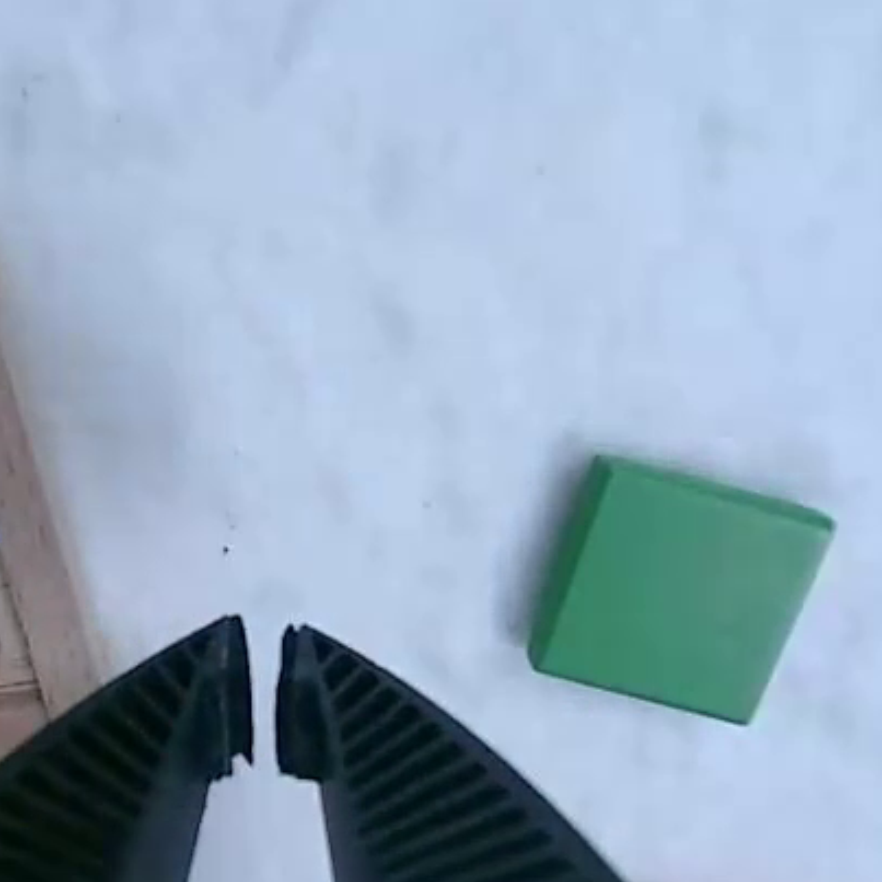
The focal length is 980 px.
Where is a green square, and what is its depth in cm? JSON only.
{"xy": [681, 592], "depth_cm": 15.1}
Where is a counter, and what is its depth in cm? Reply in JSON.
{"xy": [454, 204], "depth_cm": 14.5}
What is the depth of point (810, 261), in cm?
14.4
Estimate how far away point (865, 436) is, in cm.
15.1
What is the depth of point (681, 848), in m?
0.173
